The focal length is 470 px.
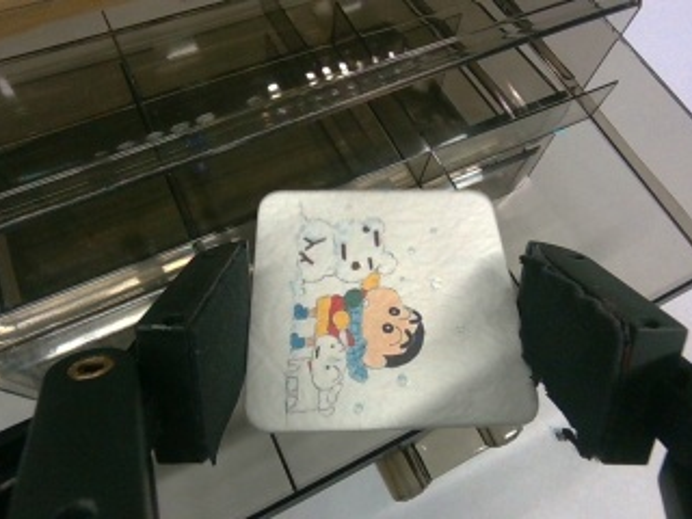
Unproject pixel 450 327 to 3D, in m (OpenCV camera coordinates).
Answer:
(0.019, 0.013, 0.087)

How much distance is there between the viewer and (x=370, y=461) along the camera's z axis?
8.5 centimetres

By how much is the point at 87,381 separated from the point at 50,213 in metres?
0.062

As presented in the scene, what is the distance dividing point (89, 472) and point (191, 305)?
1.04 inches

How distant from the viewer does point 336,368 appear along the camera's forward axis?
0.084 meters

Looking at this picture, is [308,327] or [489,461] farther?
[489,461]

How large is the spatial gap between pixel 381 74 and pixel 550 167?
15.2 centimetres

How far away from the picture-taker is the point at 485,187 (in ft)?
0.703

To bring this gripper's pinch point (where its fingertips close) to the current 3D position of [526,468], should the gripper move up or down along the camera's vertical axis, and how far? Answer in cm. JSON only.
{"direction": "down", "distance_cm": 7.4}

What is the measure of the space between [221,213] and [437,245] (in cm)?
14.2

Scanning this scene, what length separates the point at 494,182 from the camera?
0.701 feet

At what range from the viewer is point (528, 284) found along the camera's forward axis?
0.089m

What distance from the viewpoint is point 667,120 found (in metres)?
0.144

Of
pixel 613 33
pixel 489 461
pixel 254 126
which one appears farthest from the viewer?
pixel 489 461

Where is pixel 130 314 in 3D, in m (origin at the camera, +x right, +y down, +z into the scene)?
(-0.075, 0.019, 0.163)

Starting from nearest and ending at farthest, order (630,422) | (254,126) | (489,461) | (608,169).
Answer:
1. (630,422)
2. (254,126)
3. (489,461)
4. (608,169)

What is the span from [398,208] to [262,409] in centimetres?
4.7

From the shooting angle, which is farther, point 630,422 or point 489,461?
point 489,461

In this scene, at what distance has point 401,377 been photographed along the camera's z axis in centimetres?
8.3

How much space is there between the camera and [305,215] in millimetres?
95

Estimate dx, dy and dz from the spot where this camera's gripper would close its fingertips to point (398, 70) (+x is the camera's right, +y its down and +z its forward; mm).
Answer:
(6, -60, 17)

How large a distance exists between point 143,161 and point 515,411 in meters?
0.098

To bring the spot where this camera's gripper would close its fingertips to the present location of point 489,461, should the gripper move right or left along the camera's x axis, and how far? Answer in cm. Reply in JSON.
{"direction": "right", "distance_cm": 4.7}

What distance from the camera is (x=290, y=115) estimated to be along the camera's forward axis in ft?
0.398

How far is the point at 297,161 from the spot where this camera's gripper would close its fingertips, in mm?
131

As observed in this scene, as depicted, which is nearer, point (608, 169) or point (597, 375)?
point (597, 375)

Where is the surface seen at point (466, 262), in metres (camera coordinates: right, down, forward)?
(0.024, 0.001, 0.092)
